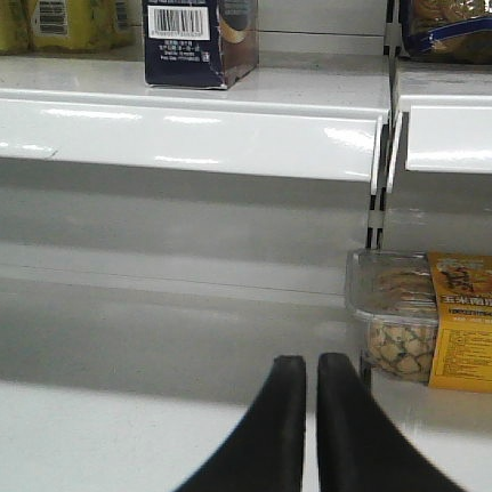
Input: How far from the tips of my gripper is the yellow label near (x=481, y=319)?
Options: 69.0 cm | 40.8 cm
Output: 40.8 cm
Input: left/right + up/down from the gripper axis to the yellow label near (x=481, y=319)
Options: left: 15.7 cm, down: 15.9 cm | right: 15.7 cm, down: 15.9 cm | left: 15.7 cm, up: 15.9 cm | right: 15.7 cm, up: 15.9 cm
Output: right: 15.7 cm, down: 15.9 cm
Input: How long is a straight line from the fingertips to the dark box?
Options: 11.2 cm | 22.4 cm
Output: 22.4 cm
